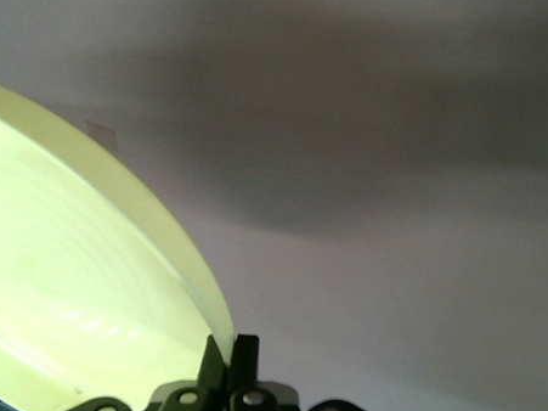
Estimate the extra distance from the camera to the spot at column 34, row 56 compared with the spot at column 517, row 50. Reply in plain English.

The range offset of the spot at column 34, row 56 beyond the spot at column 517, row 50 is 0.140 m.

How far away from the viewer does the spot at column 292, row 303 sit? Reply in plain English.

The camera is separated from the spot at column 292, row 303 by 0.437 m.

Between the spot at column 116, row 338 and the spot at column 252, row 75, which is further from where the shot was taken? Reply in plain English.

Checking the spot at column 252, row 75 against the spot at column 116, row 338, the farther from the camera turns out to be the spot at column 252, row 75.

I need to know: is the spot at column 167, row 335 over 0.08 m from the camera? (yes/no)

Yes

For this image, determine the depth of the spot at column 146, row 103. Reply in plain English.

From the viewpoint of this photo, the spot at column 146, row 103 is 0.355 m away.

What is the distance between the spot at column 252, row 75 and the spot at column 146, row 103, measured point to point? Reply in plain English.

Going straight from the spot at column 252, row 75 to the spot at column 146, row 103 covers 0.098 m.

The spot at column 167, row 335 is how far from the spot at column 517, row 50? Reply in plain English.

The actual distance between the spot at column 517, row 50 and the spot at column 167, row 335 is close to 0.212 m.

